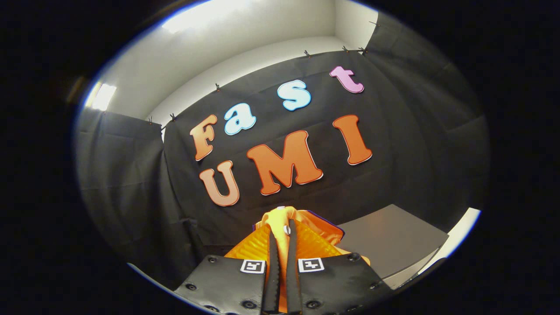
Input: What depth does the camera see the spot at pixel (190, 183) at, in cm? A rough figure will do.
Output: The camera is 98 cm from the spot at pixel (190, 183).
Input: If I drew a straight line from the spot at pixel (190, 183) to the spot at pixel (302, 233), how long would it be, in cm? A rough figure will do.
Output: ~117 cm
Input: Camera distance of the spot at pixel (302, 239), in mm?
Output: I'd say 99 mm.
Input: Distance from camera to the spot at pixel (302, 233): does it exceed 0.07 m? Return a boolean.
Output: true
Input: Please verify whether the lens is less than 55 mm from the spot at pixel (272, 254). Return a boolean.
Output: false
